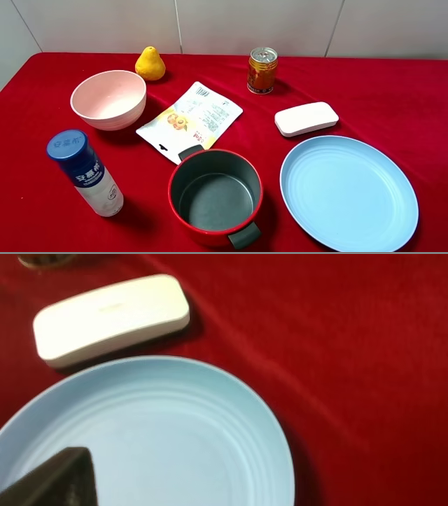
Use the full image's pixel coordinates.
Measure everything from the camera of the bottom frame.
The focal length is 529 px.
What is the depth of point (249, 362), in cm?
45.7
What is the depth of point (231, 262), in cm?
53.7
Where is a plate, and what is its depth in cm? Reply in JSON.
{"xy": [157, 458], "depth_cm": 39.9}
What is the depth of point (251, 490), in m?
0.377
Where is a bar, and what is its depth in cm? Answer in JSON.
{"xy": [111, 320], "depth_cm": 45.0}
